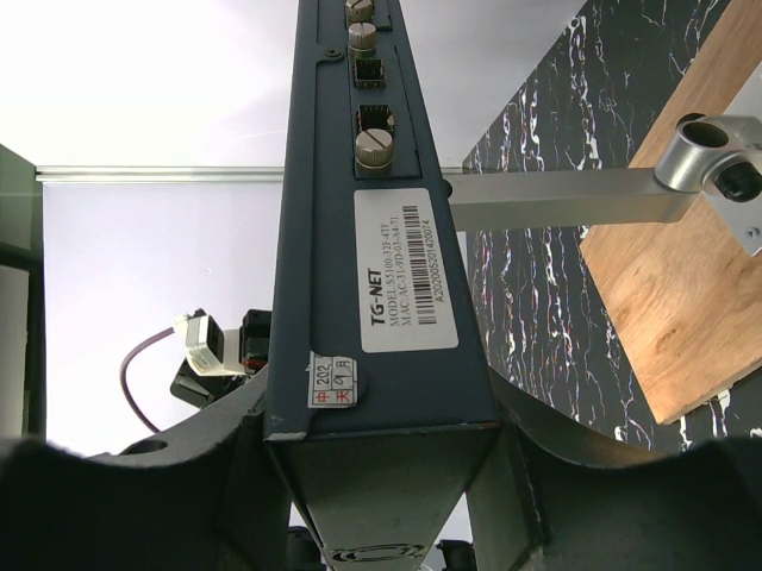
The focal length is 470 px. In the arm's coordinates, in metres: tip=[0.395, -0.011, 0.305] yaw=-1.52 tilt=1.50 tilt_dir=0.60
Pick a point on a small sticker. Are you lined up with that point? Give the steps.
Small sticker: pixel (331, 374)
Going straight down, the gripper lands: right of the image
Error right in the image ~ 0.058 m (measured parallel to the ground, though from here the point appears left of the landing spot)
Error up in the image ~ -0.006 m
Image right, in the arm's axes = (cos(yaw), sin(yaw)) = (cos(-1.52), sin(-1.52)) = (0.051, -0.999)
Image up, in the arm's axes = (-sin(yaw), cos(yaw)) = (0.999, 0.051)
Move = error right * image right + error up * image up = 0.058 * (0.051, -0.999) + (-0.006) * (0.999, 0.051) = (-0.003, -0.058) m
Goal = tip + move = (0.395, -0.011) + (-0.003, -0.058) = (0.392, -0.069) m
Length of the move = sqrt((-0.003)**2 + (-0.058)**2) = 0.058 m
Lined up (within 0.02 m)? 0.058 >= 0.02, so no
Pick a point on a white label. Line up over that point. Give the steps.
White label: pixel (406, 306)
Going straight down, the gripper lands: right of the image
Error right in the image ~ 0.050 m (measured parallel to the ground, though from here the point appears left of the landing spot)
Error up in the image ~ 0.008 m
Image right, in the arm's axes = (cos(yaw), sin(yaw)) = (cos(-1.52), sin(-1.52)) = (0.051, -0.999)
Image up, in the arm's axes = (-sin(yaw), cos(yaw)) = (0.999, 0.051)
Move = error right * image right + error up * image up = 0.050 * (0.051, -0.999) + 0.008 * (0.999, 0.051) = (0.011, -0.050) m
Goal = tip + move = (0.395, -0.011) + (0.011, -0.050) = (0.406, -0.061) m
Length of the move = sqrt(0.011**2 + (-0.050)**2) = 0.051 m
Lined up already (within 0.02 m)? 0.051 >= 0.02, so no
